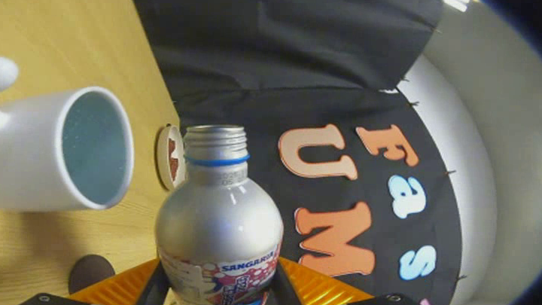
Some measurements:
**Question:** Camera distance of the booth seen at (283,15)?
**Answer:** 0.688 meters

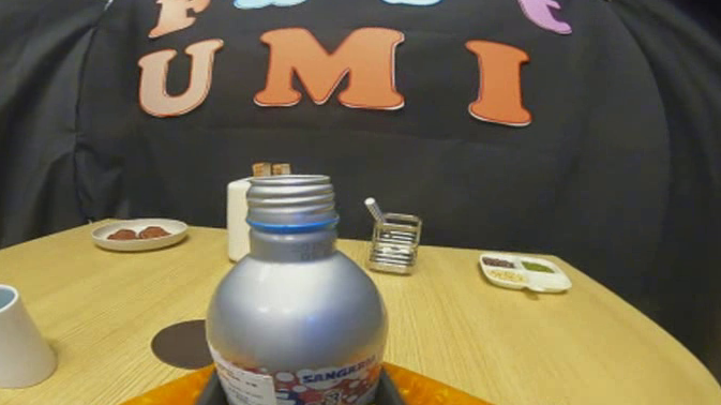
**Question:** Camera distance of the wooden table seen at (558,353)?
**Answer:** 0.319 meters

